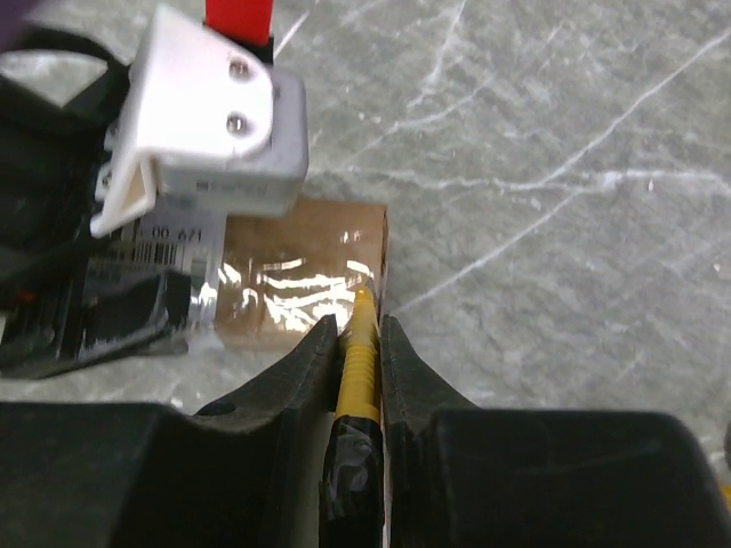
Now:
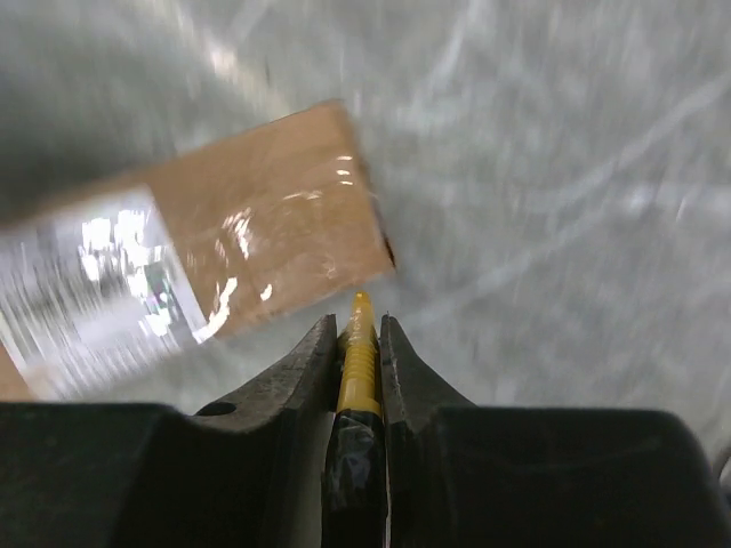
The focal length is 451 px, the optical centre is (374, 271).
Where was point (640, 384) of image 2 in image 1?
[640, 349]
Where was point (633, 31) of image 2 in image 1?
[583, 43]
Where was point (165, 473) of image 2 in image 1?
on the gripper
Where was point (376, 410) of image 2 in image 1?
on the gripper
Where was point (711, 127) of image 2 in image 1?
[665, 114]
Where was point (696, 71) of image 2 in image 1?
[643, 70]
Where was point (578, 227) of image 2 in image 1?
[560, 207]
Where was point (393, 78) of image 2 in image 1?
[388, 96]
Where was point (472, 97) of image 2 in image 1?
[454, 106]
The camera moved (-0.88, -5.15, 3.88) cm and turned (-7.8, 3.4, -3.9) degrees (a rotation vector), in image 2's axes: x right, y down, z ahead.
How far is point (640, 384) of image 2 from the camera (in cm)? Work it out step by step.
Same point in image 1: (640, 349)
Lens distortion: small
With the camera's turn undone = (640, 349) rotated by (7.8, -3.4, 3.9) degrees = (598, 302)
Parallax in y = 302 - 384 = -82 px
Pixels from centre = 302 - 271 = 31 px
Depth = (focal length · move down - pixels from centre · move ahead) / parallax = (451 · (-5.15) - 31 · 3.88) / (-82) = (-2322.65 - 120.28) / (-82) = -2442.93 / (-82) = 29.8 cm
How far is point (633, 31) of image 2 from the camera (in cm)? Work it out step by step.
Same point in image 1: (583, 43)
Lens distortion: small
With the camera's turn undone = (583, 43) rotated by (7.8, -3.4, 3.9) degrees = (584, -17)
Parallax in x = 584 - 633 = -49 px
Pixels from centre = 584 - 374 = 210 px
Depth = (focal length · move right - pixels from centre · move ahead) / parallax = (451 · (-0.88) - 210 · 3.88) / (-49) = (-396.88 - 814.8) / (-49) = -1211.68 / (-49) = 24.7 cm
